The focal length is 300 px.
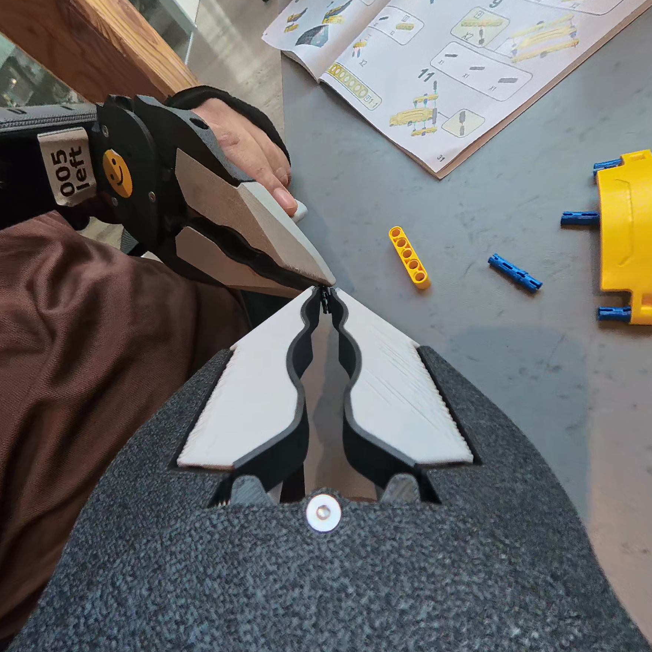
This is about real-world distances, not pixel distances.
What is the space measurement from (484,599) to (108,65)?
973mm

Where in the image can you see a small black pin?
[324, 304]

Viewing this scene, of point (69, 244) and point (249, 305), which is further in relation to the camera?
point (249, 305)

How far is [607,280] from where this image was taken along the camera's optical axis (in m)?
0.10

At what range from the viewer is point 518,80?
0.524ft

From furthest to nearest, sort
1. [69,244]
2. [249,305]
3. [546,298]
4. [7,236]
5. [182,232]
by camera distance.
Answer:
1. [249,305]
2. [69,244]
3. [7,236]
4. [182,232]
5. [546,298]

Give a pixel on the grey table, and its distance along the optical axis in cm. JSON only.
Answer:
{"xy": [471, 351], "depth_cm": 13.2}

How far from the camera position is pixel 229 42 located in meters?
2.54

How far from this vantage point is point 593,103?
13.7cm

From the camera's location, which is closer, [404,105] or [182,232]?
[182,232]

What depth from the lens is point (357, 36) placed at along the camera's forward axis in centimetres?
25.2

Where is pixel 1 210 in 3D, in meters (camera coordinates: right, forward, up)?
(-0.152, 0.139, 0.054)

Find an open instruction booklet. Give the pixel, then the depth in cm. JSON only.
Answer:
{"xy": [471, 54], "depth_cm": 18.1}

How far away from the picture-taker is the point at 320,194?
0.22 metres

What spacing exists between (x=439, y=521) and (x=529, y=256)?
125 millimetres

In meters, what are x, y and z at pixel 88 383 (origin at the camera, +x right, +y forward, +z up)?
(-0.171, 0.216, -0.041)

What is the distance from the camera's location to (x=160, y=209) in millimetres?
172

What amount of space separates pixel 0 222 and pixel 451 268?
218mm

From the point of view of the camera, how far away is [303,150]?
0.25 meters

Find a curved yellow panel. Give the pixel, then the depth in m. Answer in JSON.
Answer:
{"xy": [641, 231], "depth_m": 0.101}

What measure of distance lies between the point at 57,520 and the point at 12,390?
0.307 ft

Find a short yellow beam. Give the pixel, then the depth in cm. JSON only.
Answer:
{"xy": [409, 256], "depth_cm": 16.0}

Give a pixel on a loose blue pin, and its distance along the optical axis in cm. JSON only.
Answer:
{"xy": [514, 273], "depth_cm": 12.8}
